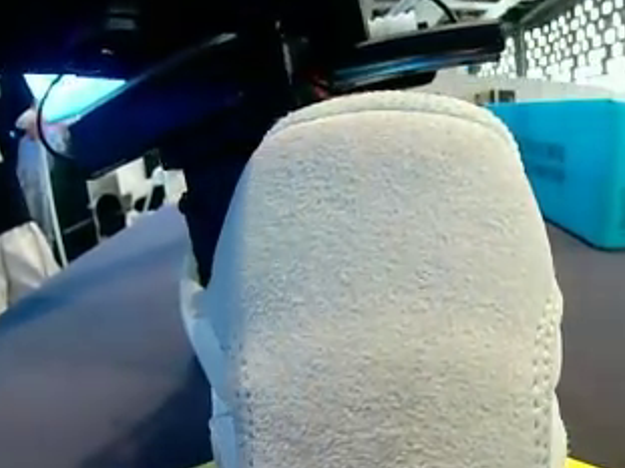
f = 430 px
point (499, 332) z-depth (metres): 0.063
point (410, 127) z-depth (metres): 0.075
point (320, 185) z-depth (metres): 0.075
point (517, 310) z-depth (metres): 0.065
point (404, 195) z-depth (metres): 0.071
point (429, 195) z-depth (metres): 0.071
